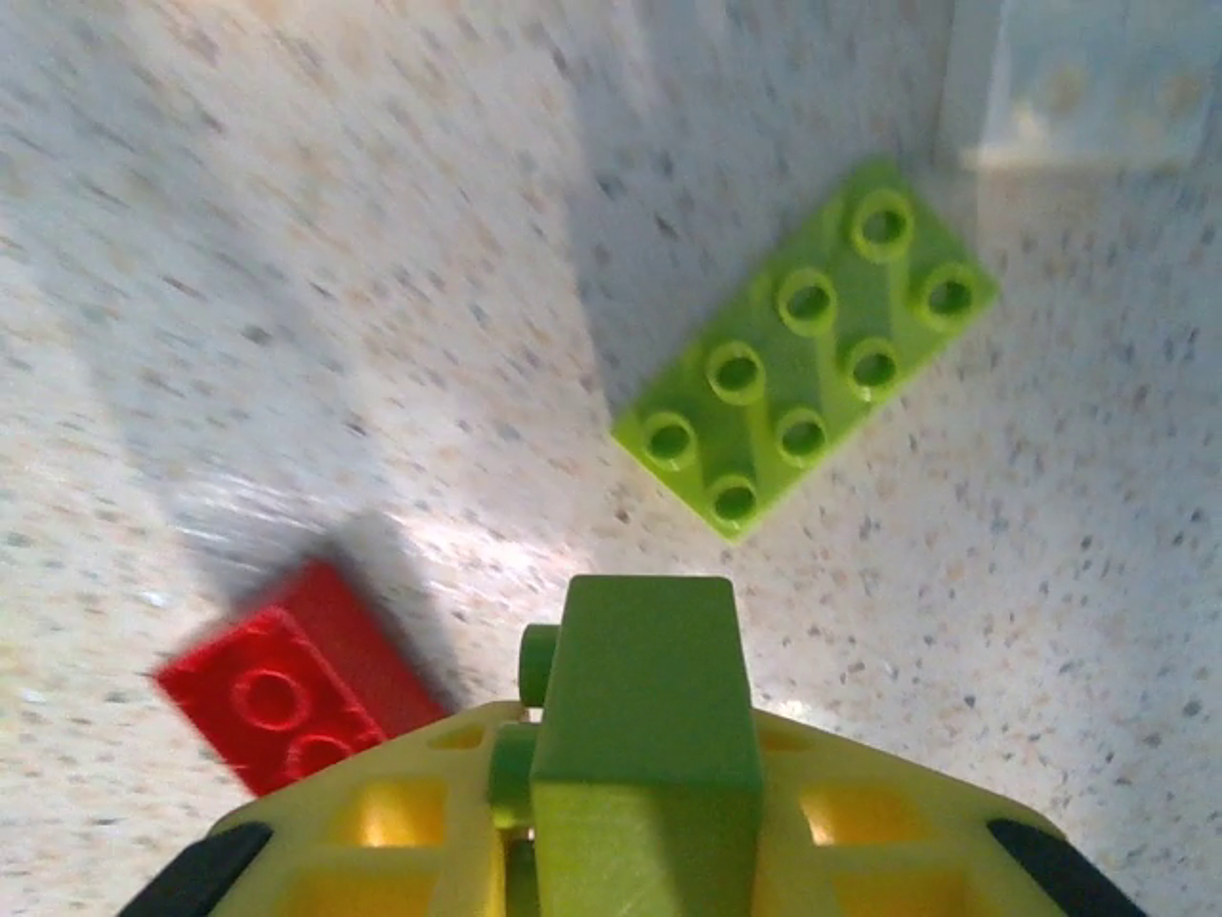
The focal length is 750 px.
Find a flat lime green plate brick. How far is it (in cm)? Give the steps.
Location: (800, 373)
Edge pixels: (667, 486), (941, 219)
Span in pixels = sqrt((941 - 667)^2 + (486 - 219)^2) = 383 px
Real span: about 6.3 cm
Distance from the camera = focal length * real span / span in pixels = 750 * 6.3 / 383 = 12.3 cm
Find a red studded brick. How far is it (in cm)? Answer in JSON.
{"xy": [285, 692], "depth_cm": 13.8}
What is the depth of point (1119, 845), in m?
0.167
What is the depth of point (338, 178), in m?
0.130
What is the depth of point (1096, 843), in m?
0.167
